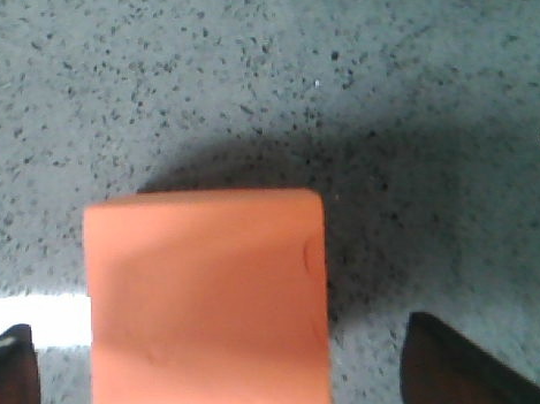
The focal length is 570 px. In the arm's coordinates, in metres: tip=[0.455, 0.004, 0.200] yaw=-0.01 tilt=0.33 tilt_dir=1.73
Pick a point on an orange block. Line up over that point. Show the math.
Orange block: pixel (205, 280)
Going straight down, the gripper lands at: (238, 327)
Gap right in the image ~ -0.009 m
Gap up in the image ~ 0.012 m
Image right, in the arm's axes = (cos(yaw), sin(yaw)) = (cos(-0.01), sin(-0.01)) = (1.000, -0.010)
Image up, in the arm's axes = (-sin(yaw), cos(yaw)) = (0.010, 1.000)
Move = gap right * image right + gap up * image up = -0.009 * (1.000, -0.010) + 0.012 * (0.010, 1.000) = (-0.009, 0.012) m
New position = tip + move = (0.455, 0.004) + (-0.009, 0.012) = (0.446, 0.016) m
Length of the move = sqrt((-0.009)**2 + 0.012**2) = 0.015 m
Already lined up (within 0.02 m)? 0.015 < 0.02, so yes
